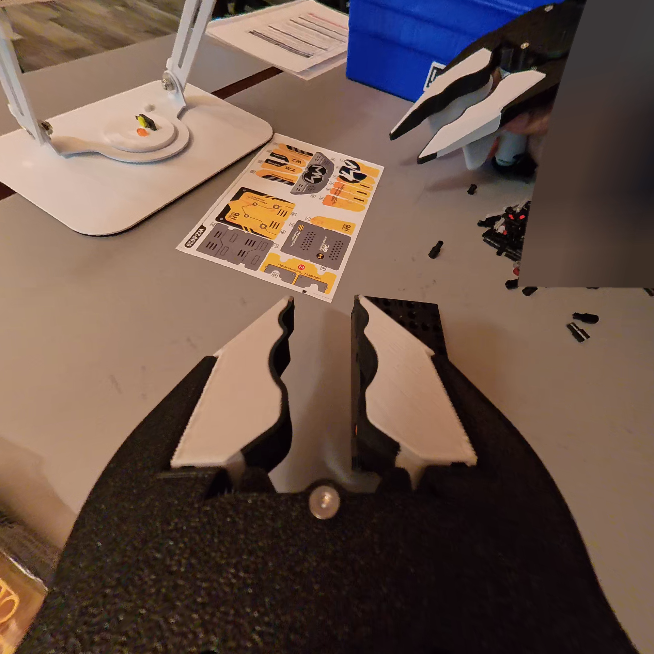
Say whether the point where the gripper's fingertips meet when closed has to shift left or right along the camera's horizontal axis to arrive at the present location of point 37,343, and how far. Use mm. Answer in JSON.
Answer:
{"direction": "left", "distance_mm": 177}

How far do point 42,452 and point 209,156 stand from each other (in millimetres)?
268

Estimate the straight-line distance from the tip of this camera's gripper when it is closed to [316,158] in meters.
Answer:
0.221

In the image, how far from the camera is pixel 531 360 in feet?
0.671

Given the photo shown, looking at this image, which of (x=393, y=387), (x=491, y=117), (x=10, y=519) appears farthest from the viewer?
(x=491, y=117)

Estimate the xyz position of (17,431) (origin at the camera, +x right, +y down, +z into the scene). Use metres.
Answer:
(-0.163, 0.055, 0.145)

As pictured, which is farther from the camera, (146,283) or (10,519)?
(146,283)

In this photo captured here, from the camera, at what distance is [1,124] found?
259 millimetres

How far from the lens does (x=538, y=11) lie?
230 mm

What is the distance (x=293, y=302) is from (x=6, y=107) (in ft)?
1.268

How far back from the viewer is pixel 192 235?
224mm

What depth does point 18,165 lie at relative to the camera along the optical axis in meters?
0.231

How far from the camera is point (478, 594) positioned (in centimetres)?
4.1

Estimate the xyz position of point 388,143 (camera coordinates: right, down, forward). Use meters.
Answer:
(0.073, -0.219, 0.327)

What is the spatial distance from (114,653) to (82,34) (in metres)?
3.171

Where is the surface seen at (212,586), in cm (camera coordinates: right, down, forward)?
(-1.8, 4.0, 4.2)

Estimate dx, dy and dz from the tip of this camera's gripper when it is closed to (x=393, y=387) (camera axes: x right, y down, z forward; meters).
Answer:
(0.020, 0.032, -0.071)

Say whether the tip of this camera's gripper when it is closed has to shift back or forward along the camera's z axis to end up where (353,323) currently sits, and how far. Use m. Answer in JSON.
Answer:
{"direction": "forward", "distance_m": 0.044}

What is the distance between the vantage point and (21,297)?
18.1 centimetres

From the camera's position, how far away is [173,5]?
228.2cm

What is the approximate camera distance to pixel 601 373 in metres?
0.206

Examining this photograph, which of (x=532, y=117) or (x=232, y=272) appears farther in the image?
(x=532, y=117)

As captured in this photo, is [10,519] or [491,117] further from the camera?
[491,117]

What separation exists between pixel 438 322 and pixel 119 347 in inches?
8.09

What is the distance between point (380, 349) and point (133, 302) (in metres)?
0.180

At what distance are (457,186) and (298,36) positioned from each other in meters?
0.402

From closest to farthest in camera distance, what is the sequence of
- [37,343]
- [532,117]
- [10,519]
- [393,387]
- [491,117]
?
1. [393,387]
2. [10,519]
3. [37,343]
4. [491,117]
5. [532,117]
